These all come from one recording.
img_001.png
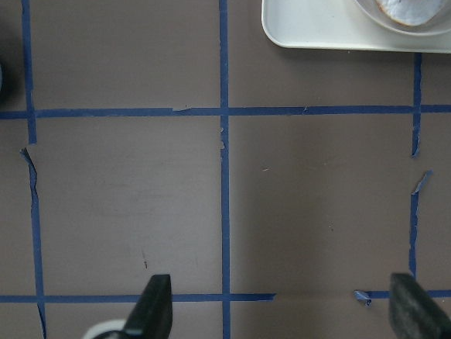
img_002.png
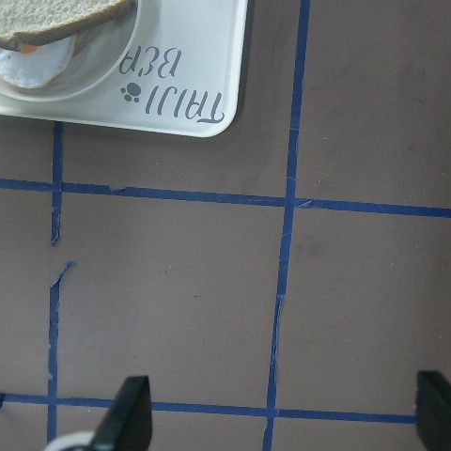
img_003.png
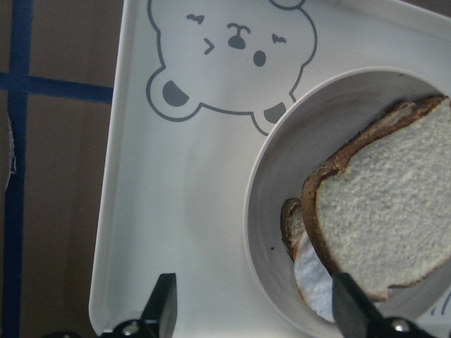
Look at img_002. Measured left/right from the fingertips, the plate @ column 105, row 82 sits 158 millimetres to the left.
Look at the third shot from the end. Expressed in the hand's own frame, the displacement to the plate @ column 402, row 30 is 172 millimetres to the right, 176 millimetres up and 300 millimetres forward.
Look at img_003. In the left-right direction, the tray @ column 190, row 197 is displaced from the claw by 38 millimetres to the left.
